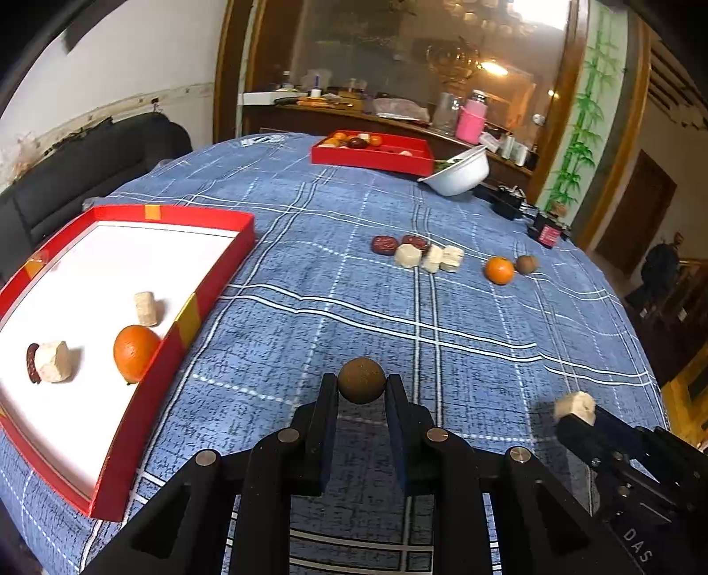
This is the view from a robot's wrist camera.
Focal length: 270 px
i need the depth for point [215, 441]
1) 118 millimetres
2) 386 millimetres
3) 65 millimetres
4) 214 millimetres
1) 118 millimetres
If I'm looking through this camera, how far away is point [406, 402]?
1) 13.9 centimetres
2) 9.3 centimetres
2) 9.3 centimetres
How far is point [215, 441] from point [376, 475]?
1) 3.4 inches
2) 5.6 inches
1) 3.4 inches
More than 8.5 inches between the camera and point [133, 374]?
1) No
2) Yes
1) No
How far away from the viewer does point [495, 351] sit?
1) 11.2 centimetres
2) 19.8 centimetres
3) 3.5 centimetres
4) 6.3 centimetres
2) 19.8 centimetres
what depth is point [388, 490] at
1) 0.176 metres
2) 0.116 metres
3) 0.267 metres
2) 0.116 metres
